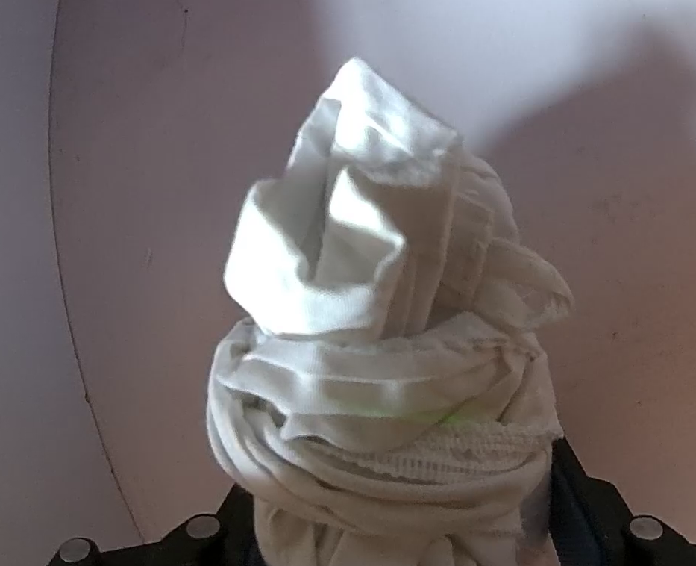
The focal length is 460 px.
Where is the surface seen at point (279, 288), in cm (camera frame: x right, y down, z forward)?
(-1.2, 0.1, 7.8)

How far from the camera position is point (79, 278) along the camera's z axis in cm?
16.7

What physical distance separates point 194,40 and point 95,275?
3.89 inches

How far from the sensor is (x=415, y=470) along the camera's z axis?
0.075m

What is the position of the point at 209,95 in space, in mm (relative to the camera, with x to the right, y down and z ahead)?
(-53, -69, 154)

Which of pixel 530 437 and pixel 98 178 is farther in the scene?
pixel 98 178

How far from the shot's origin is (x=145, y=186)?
0.160 m

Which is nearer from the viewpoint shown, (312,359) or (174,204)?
(312,359)

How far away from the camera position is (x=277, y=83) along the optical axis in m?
0.150

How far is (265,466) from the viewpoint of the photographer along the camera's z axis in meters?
0.076

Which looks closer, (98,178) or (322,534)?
(322,534)

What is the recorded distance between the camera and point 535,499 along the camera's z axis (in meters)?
0.085

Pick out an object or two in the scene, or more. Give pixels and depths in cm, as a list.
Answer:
- white knotted garment (382,363): 7.4 cm

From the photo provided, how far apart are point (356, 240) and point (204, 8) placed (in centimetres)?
14.6

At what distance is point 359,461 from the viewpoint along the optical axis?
0.074 metres

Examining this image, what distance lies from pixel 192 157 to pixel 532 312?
0.128 meters

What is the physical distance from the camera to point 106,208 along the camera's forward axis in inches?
6.44
